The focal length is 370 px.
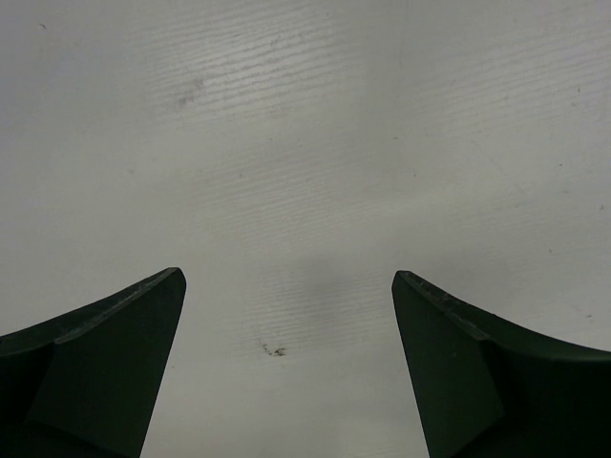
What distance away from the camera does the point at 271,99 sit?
0.23 metres

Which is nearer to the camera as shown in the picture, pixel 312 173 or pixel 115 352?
pixel 115 352

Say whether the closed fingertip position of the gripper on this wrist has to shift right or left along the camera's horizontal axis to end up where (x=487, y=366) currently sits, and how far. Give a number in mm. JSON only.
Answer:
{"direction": "right", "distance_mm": 43}

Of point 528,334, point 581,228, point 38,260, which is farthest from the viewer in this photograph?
point 38,260

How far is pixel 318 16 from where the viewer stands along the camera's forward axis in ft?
0.72

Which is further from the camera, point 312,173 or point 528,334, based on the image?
point 312,173

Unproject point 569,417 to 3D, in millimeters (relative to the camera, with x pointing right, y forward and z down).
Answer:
(41, 56, 28)

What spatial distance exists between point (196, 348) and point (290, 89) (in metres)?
0.20

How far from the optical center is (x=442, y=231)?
24.3 cm

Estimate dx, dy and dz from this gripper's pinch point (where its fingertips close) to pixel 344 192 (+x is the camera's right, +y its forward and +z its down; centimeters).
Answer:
(3.3, 9.4, -4.5)

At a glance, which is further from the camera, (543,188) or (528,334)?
(543,188)

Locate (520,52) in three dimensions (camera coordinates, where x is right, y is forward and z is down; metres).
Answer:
(0.128, 0.216, -0.107)

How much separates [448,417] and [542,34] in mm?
225

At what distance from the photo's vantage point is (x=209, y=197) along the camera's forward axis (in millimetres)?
252

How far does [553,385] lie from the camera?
5.5 centimetres

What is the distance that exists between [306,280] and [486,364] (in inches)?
7.36

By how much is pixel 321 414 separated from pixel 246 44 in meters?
0.27

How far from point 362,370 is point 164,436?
0.564 feet

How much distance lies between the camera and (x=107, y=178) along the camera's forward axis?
255 millimetres

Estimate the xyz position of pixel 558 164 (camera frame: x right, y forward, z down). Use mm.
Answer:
(158, 228, -43)

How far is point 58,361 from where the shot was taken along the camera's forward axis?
0.244ft

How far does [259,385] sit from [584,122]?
0.28 meters

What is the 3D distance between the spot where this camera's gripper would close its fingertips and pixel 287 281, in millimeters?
112

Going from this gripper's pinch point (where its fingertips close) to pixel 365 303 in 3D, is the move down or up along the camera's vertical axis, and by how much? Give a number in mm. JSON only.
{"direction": "down", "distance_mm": 31}

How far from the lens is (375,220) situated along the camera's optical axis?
24.6 centimetres

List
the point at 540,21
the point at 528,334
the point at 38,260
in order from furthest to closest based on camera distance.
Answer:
the point at 38,260
the point at 540,21
the point at 528,334

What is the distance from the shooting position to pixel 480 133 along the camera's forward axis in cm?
22.8
